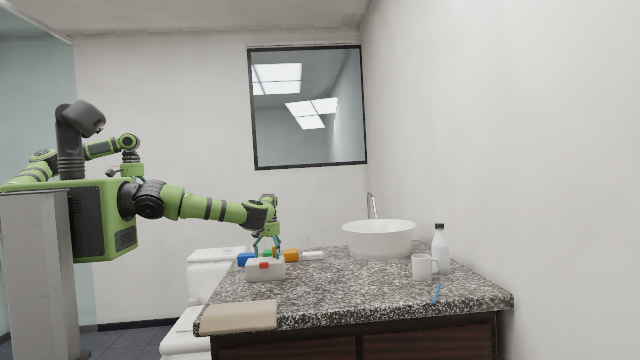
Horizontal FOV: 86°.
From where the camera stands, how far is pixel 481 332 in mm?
1128

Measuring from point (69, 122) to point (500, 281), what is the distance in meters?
1.407

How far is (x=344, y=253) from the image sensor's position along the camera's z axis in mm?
1695

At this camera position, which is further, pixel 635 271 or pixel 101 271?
pixel 101 271

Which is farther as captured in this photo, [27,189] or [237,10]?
[237,10]

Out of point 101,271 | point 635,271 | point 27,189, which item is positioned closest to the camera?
point 635,271

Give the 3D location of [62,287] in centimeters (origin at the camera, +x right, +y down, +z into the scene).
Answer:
(-62.4, 26.1, 83.7)

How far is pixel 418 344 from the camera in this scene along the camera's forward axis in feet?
3.655

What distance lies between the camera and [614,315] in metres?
0.736

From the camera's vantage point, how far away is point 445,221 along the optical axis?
61.03 inches

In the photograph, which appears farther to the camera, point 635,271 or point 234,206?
point 234,206

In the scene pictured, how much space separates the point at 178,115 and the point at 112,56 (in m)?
0.732

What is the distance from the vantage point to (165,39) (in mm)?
2968

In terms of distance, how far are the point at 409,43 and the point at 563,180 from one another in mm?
1260

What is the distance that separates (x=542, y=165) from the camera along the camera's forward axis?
92.2 centimetres

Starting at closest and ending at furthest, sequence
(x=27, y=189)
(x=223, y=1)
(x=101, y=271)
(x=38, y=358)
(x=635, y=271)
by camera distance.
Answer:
(x=635, y=271) → (x=38, y=358) → (x=27, y=189) → (x=223, y=1) → (x=101, y=271)

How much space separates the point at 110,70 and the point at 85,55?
0.770ft

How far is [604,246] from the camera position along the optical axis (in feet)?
2.460

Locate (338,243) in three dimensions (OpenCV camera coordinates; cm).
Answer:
(16.9, 57.9, 314.5)

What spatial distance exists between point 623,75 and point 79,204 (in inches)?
50.91

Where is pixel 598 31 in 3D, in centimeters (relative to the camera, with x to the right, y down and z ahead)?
(59.1, -31.5, 73.2)

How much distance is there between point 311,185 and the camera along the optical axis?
3.107 metres

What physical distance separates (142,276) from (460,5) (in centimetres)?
309.9
